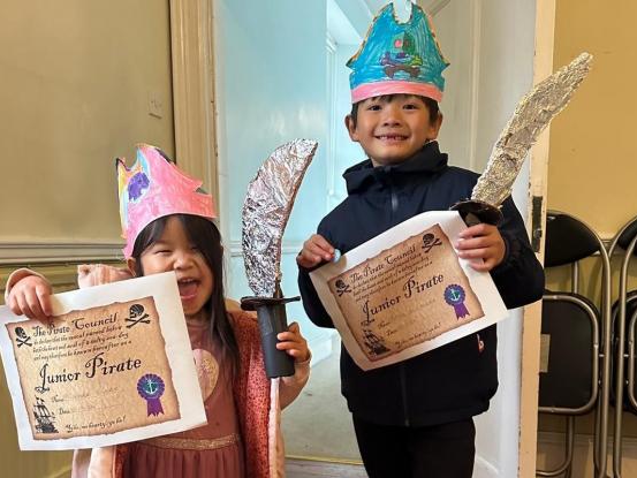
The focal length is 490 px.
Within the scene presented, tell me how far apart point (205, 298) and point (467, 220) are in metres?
0.40

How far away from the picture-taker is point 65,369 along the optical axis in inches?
25.3

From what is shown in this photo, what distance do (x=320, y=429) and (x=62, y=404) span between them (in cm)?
156

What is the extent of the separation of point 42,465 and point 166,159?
0.80m

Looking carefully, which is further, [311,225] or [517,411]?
[311,225]

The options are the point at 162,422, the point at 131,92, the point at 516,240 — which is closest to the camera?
the point at 162,422

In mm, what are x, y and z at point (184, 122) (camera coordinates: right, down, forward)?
(-432, -376, 1570)

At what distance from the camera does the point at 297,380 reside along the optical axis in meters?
0.72

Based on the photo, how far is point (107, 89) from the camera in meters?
1.26

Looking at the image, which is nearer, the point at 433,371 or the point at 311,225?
the point at 433,371

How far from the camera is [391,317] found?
772mm

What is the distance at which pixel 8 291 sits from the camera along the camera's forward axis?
2.14 ft

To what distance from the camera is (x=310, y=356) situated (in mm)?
706

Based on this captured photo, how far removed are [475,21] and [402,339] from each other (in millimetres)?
1065

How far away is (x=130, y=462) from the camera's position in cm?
73

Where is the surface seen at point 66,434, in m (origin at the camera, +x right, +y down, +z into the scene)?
(-0.34, 0.26, 0.65)

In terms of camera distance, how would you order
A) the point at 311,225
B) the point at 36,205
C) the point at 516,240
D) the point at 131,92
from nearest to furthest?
1. the point at 516,240
2. the point at 36,205
3. the point at 131,92
4. the point at 311,225

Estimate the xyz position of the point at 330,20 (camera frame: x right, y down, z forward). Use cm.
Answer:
(8, -158, 355)

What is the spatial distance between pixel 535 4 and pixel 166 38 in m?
1.05

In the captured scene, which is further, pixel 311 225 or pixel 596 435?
pixel 311 225

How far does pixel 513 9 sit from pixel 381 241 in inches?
32.8

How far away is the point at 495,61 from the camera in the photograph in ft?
4.33

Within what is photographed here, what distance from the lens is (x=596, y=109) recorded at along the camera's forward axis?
1.58 metres
